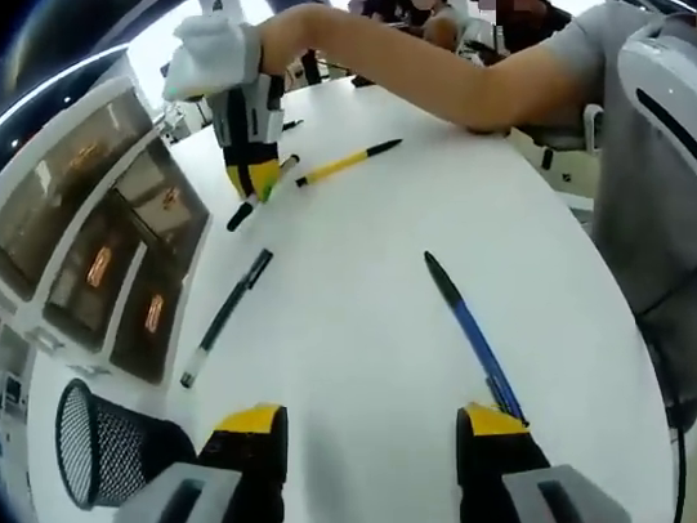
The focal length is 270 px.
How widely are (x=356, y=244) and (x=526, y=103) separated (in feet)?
0.928

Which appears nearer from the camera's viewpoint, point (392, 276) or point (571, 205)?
point (392, 276)

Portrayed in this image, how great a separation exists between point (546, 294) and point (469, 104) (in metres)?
0.243

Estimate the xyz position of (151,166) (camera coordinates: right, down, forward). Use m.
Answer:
(-0.205, -0.101, 0.215)

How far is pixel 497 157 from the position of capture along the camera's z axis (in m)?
0.272

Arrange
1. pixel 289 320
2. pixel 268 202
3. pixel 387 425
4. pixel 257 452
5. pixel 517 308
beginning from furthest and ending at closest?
pixel 268 202 → pixel 289 320 → pixel 517 308 → pixel 387 425 → pixel 257 452

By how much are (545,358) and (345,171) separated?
0.276 m

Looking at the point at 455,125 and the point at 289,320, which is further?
the point at 455,125

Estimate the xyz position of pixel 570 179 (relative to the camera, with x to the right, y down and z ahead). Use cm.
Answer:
(131.3, -53.0, 118.5)

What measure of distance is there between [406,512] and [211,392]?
16.4cm

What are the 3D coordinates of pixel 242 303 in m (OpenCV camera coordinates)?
(-0.093, 0.035, 0.224)

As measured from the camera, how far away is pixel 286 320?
20.3 centimetres

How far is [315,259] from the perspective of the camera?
234 mm

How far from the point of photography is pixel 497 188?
23.9 cm

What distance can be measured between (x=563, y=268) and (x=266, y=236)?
0.911ft

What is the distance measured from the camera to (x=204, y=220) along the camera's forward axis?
307 millimetres

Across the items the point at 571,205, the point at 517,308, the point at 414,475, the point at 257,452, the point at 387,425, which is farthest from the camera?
the point at 571,205

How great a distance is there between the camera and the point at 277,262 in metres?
0.244

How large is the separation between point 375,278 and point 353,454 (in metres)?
0.126

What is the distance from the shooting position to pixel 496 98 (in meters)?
0.255

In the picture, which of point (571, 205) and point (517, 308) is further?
point (571, 205)

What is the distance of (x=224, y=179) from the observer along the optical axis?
39.4 centimetres

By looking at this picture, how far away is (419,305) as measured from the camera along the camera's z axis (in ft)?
0.601
